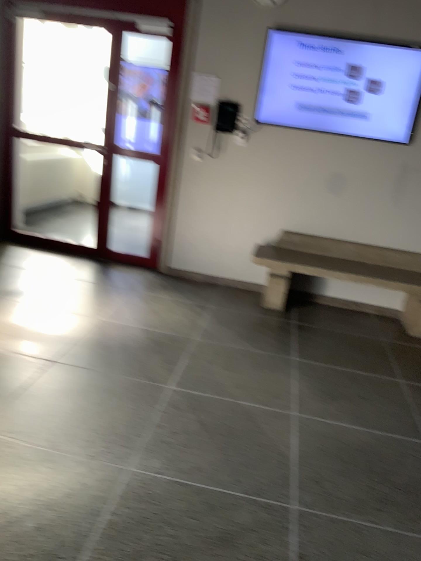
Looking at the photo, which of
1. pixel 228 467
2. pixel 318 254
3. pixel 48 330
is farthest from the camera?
pixel 318 254

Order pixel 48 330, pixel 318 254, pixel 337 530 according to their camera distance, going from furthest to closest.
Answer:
pixel 318 254 > pixel 48 330 > pixel 337 530

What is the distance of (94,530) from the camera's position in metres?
1.66

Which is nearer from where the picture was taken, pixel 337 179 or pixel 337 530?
pixel 337 530

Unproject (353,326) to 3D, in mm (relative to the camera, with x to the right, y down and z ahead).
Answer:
(1170, 394, 3896)

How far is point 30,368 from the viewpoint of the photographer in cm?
258

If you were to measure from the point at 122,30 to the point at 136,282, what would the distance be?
7.11ft

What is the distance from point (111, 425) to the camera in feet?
7.27

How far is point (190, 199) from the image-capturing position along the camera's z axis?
436 cm

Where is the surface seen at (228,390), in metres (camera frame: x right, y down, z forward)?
(0.09, 0.63, 2.66)

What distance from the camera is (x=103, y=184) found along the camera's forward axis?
181 inches

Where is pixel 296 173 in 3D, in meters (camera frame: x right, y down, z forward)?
(0.74, -0.92, 4.12)

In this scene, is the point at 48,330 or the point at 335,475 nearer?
the point at 335,475

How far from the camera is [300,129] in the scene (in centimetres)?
398

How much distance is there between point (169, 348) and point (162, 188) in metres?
1.88

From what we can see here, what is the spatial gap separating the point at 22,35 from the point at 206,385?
3657 mm

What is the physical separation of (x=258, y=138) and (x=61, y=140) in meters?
1.91

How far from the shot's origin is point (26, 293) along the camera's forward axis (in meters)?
3.55

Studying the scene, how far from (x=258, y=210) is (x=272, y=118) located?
0.79 m

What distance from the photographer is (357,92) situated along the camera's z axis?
3799 millimetres

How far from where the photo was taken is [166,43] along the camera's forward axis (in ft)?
13.2

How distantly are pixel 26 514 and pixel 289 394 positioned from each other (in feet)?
5.00

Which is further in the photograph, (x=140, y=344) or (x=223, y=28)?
(x=223, y=28)
